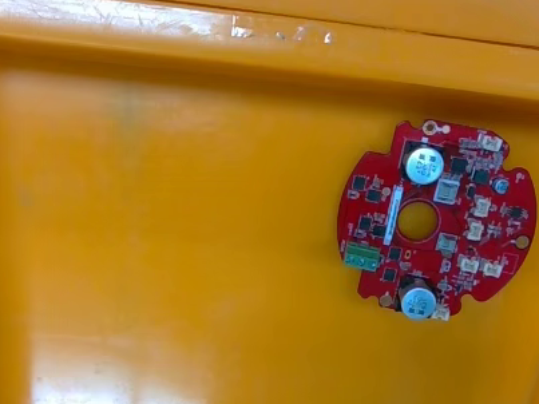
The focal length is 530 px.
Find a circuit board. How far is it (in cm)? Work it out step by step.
Pixel: (484, 225)
Endpoints: (339, 205), (532, 238)
Span in the image = √((532 - 339)² + (238 - 205)²) = 196 px
Real span ≈ 9.1 cm
Depth = focal length · real span / span in the image = 530 · 9.1 / 196 = 24.6 cm
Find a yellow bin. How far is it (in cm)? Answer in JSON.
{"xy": [174, 118], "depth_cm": 23.2}
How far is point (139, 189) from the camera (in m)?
0.243
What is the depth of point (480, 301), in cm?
25.5
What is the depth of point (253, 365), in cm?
27.9
